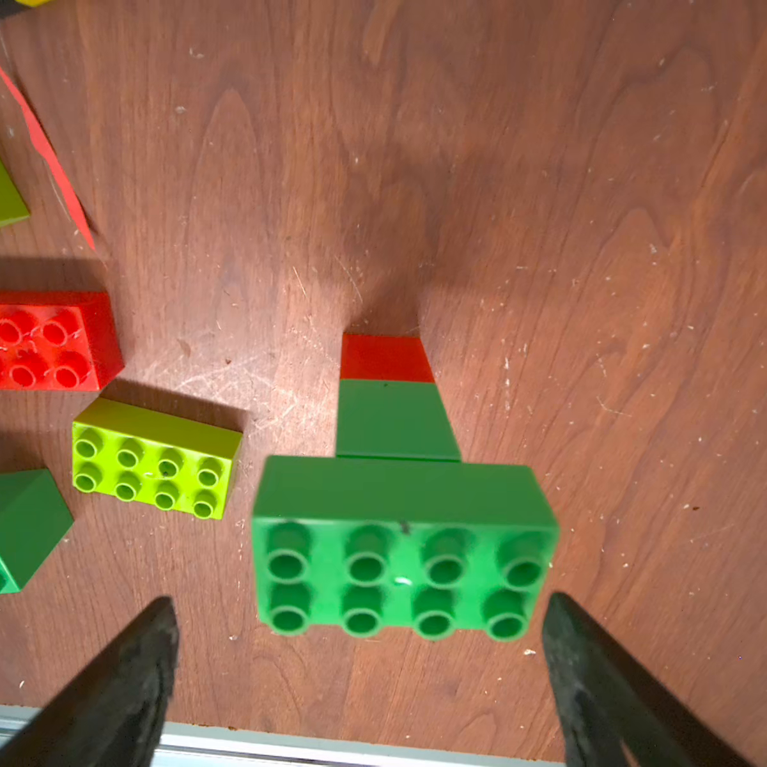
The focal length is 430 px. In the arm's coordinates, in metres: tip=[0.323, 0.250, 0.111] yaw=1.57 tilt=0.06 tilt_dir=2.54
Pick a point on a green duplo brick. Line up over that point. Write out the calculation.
Green duplo brick: pixel (401, 532)
Going straight down, the gripper lands at: (366, 620)
Gap right in the picture ≈ 0.006 m
Gap up in the picture ≈ 0.027 m
Picture right, in the arm's axes = (cos(yaw), sin(yaw)) = (cos(1.57), sin(1.57)) = (0.001, 1.000)
Picture up, in the arm's axes = (-sin(yaw), cos(yaw)) = (-1.000, 0.001)
Move = gap right · picture right + gap up · picture up = 0.006 · (0.001, 1.000) + 0.027 · (-1.000, 0.001) = (-0.027, 0.006) m
Goal = tip + move = (0.323, 0.250) + (-0.027, 0.006) = (0.296, 0.256) m
Distance to move = √((-0.027)² + 0.006²) = 0.028 m
Lined up before moving (within 0.02 m)? 0.028 ≥ 0.02, so no
